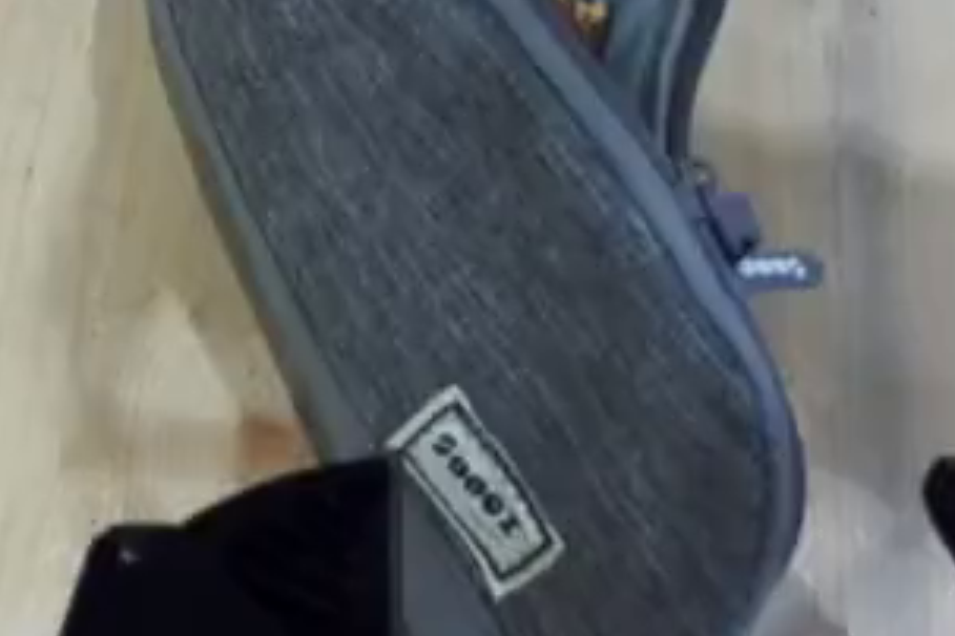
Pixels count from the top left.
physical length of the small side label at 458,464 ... 0.04 meters
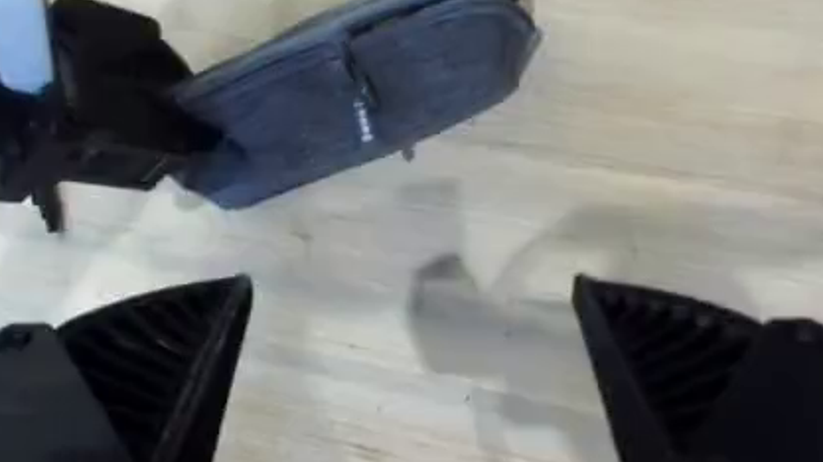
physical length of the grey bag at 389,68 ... 0.18 meters
